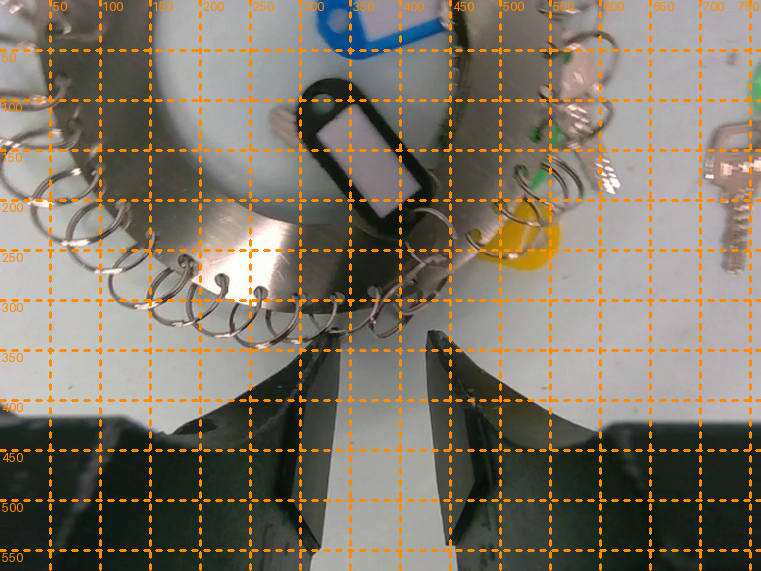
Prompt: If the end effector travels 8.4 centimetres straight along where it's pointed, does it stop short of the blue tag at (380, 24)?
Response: No

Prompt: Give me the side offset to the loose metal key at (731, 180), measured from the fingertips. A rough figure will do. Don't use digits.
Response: Twelve centimetres to the right

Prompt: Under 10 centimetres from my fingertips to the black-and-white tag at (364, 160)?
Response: Yes

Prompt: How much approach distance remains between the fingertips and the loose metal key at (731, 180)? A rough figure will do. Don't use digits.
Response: Five centimetres

